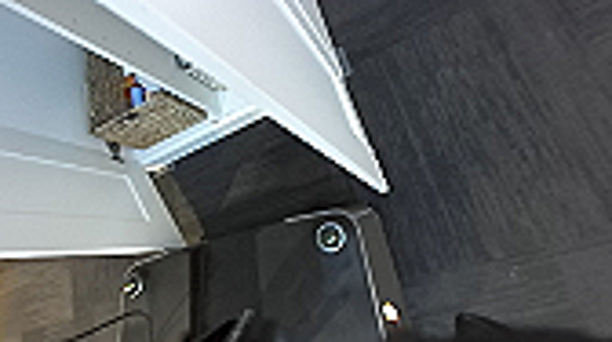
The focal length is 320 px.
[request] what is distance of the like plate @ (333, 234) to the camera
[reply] around 61.7 cm
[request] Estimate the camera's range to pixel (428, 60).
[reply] around 88.5 cm
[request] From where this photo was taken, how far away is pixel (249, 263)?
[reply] around 73.9 cm
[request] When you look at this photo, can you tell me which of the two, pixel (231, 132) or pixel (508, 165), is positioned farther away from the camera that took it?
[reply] pixel (231, 132)
